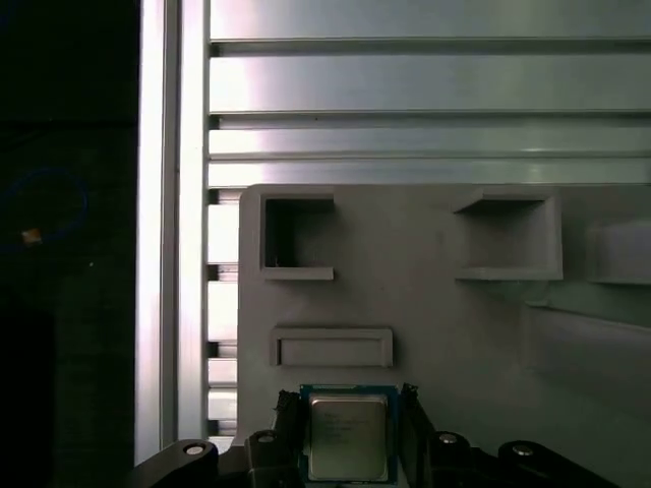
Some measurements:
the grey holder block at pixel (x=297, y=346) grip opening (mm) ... 19
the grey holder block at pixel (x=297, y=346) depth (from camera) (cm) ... 19.3
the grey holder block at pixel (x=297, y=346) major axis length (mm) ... 57
